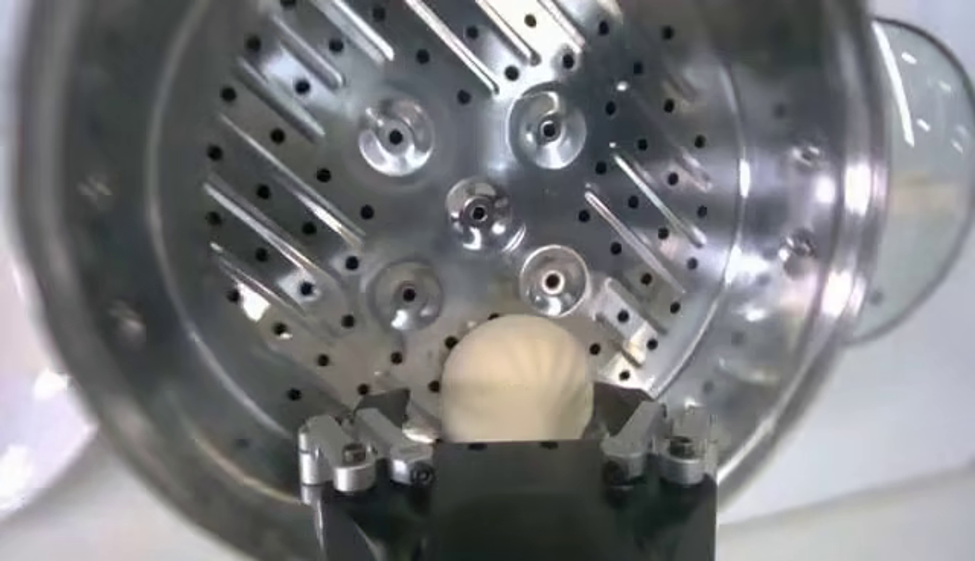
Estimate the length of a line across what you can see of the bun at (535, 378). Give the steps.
Real size ~ 7.3 cm
Edge pixels: (442, 378), (593, 378)
Apparent size = 593 - 442 = 151 px
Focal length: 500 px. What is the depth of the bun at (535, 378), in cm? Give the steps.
Distance = focal length * real size / apparent size = 500 * 7.3 / 151 = 24.2 cm
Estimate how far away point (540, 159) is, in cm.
24.0
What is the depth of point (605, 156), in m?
0.25
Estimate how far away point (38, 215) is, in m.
0.14
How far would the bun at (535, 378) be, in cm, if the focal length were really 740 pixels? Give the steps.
Distance = focal length * real size / apparent size = 740 * 7.3 / 151 = 35.8 cm
